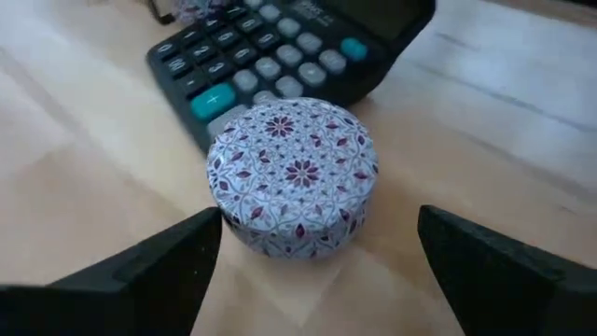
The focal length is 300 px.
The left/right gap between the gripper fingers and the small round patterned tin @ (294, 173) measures 1.1cm to the left.
